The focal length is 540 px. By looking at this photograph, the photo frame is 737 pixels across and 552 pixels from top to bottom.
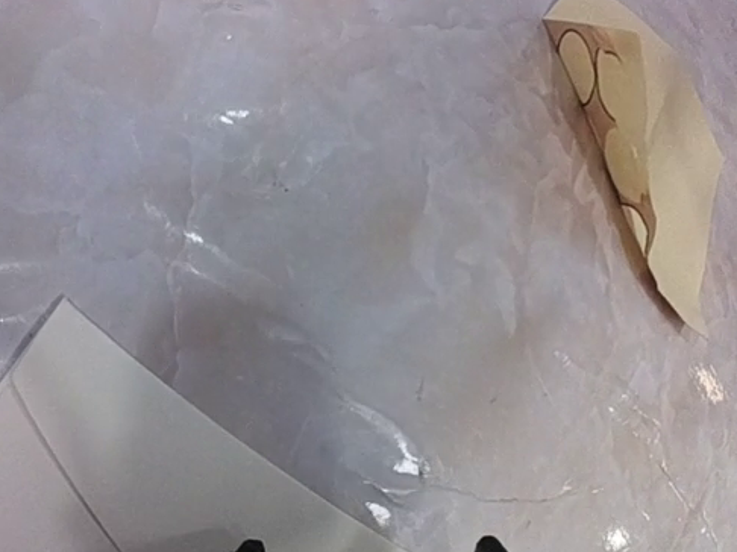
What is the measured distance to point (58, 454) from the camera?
8.4cm

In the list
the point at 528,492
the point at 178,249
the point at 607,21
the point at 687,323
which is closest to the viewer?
the point at 178,249

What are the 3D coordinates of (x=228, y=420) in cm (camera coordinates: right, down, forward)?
(-2.7, 2.8, 10.0)

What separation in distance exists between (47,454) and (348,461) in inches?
2.41

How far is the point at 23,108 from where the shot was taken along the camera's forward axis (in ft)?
0.30

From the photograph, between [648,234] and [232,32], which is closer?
[232,32]

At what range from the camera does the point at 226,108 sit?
0.11m

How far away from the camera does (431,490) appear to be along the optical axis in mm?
116

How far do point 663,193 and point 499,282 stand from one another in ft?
0.31

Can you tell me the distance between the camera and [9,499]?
0.253ft

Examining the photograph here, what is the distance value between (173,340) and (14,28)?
8.2 centimetres

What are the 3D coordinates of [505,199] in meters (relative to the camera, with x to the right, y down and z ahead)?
(0.038, -0.022, 0.146)

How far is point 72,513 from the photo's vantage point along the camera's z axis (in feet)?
0.27

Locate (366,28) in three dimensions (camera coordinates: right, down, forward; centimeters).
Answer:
(-0.1, -6.9, 13.8)

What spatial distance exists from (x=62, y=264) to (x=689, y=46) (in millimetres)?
313

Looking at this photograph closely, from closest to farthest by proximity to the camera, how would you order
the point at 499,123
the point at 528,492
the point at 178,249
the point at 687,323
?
the point at 178,249 < the point at 528,492 < the point at 499,123 < the point at 687,323

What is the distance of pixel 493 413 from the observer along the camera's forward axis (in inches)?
5.07

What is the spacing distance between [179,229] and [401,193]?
5.4 centimetres

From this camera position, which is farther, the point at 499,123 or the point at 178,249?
the point at 499,123

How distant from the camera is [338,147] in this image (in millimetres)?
125

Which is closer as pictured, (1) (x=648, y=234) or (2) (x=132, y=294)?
(2) (x=132, y=294)

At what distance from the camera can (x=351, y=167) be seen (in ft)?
0.41
